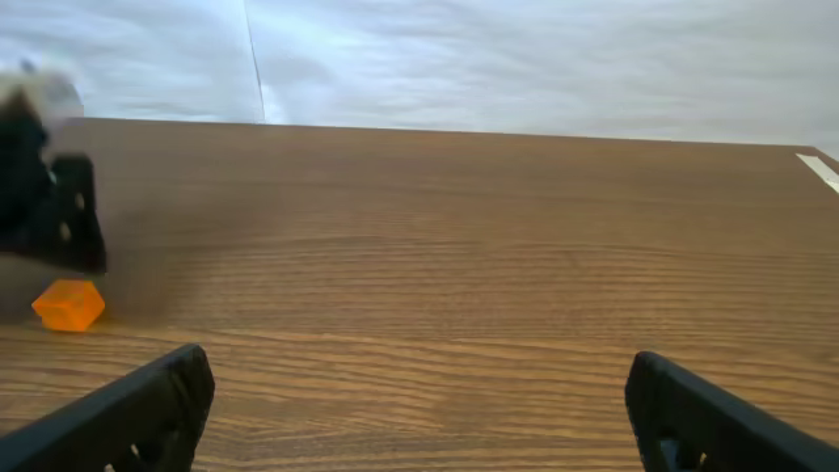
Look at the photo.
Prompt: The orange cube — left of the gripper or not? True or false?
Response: true

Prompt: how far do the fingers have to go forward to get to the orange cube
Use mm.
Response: 165

